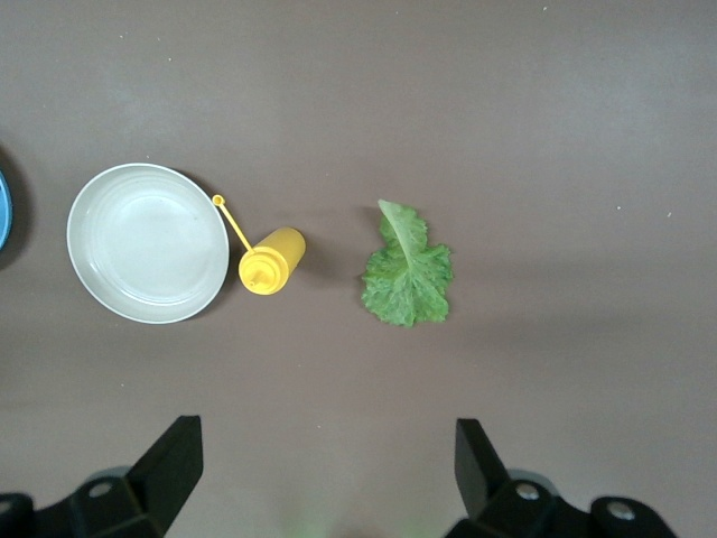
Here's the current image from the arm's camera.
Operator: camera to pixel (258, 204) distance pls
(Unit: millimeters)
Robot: 536 millimeters
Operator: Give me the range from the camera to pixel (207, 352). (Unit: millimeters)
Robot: 581 millimeters
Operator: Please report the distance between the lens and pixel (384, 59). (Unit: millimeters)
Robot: 497 millimeters
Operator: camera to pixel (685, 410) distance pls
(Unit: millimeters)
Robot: 592 millimeters
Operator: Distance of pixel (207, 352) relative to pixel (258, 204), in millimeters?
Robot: 212 millimeters
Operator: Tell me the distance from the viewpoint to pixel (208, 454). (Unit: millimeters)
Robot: 617 millimeters
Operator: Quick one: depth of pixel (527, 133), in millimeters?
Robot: 514 millimeters
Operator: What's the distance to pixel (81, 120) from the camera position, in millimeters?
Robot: 516 millimeters
